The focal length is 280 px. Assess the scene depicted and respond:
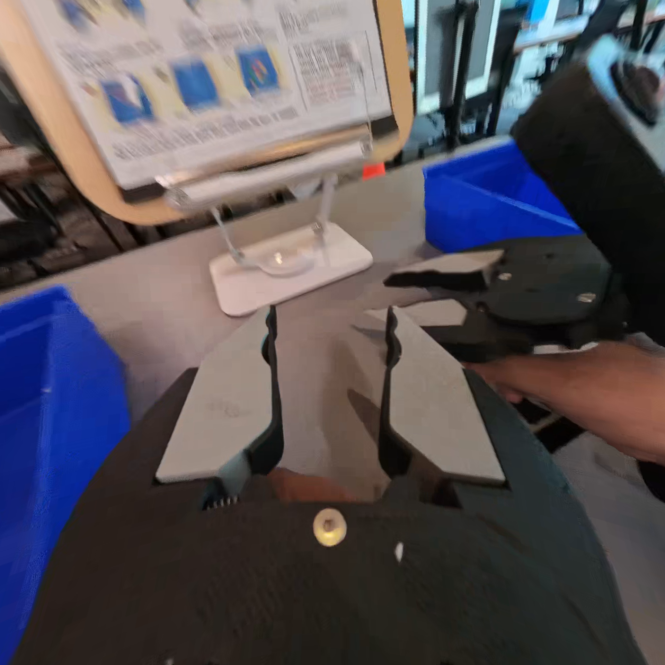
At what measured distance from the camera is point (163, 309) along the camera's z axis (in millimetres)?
391

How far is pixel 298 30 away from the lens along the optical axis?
0.255 meters

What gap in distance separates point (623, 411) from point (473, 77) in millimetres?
894

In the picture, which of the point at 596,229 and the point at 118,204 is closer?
the point at 596,229

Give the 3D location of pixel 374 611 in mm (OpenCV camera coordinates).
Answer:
(6, 41, 41)

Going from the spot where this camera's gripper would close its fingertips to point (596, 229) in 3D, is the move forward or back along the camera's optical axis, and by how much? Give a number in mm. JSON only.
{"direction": "back", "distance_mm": 52}

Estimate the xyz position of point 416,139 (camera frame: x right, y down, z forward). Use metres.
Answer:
(1.026, -2.359, 3.409)

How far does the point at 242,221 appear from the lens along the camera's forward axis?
22.08 inches

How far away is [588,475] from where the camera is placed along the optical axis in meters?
0.196

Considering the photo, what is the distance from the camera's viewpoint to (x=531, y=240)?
6.74 inches

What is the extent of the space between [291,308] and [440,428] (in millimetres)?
304

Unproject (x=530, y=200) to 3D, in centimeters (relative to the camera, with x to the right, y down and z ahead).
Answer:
(31.5, -21.0, 44.4)

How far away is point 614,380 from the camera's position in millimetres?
129

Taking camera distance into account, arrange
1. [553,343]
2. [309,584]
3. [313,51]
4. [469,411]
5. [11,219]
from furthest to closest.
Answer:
1. [11,219]
2. [313,51]
3. [553,343]
4. [469,411]
5. [309,584]

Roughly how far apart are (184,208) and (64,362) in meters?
0.161

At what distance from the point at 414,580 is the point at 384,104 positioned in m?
0.382

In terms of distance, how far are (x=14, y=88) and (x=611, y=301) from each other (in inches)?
87.09

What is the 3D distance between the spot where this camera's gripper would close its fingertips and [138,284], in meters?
0.430

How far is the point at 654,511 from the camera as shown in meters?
0.178

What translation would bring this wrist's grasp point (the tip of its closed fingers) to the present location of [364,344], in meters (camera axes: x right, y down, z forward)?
(0.035, 0.028, 0.150)

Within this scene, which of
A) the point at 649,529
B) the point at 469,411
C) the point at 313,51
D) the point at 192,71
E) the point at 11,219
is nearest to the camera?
the point at 469,411

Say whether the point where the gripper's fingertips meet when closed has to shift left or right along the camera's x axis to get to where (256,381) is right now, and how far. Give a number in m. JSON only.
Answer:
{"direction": "left", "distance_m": 0.023}

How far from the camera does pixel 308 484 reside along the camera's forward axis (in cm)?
21.4

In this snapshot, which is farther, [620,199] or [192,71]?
[192,71]

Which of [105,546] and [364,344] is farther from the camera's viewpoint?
[364,344]

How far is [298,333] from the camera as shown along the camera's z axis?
0.327 meters

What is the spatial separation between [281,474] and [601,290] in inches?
8.94
